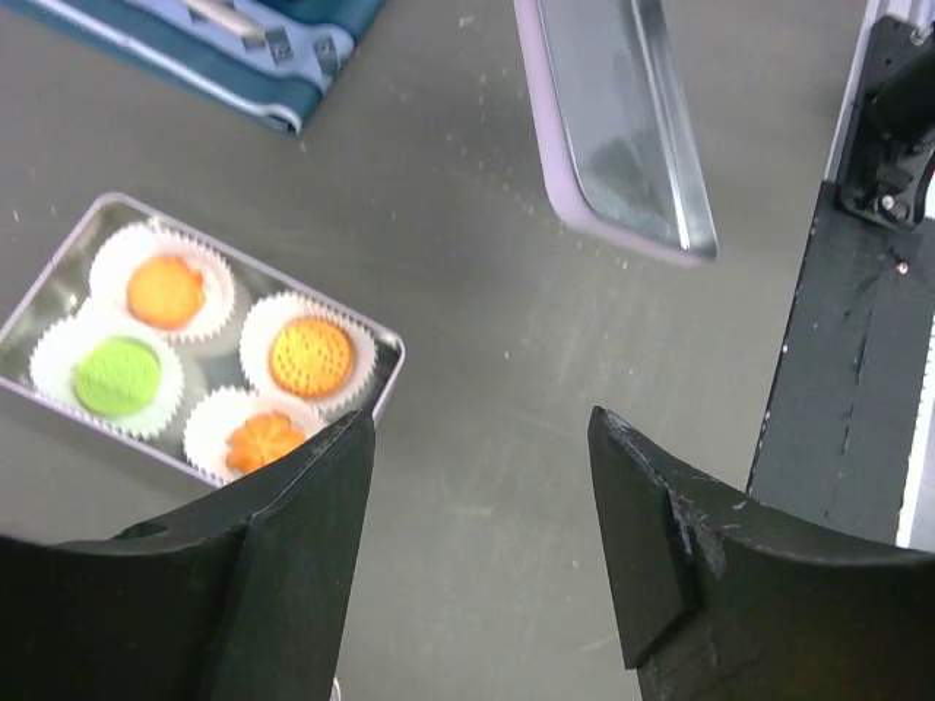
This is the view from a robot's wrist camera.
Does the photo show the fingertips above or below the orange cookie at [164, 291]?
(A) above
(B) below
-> (B) below
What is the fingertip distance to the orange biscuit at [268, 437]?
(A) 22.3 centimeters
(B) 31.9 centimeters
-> (A) 22.3 centimeters
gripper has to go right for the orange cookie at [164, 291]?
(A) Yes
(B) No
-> (B) No
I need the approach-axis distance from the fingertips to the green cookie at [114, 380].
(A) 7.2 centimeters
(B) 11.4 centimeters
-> (B) 11.4 centimeters
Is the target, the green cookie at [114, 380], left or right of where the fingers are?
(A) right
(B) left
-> (B) left
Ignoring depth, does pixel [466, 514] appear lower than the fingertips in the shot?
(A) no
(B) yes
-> (B) yes
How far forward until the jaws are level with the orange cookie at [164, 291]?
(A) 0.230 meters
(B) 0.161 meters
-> (B) 0.161 meters
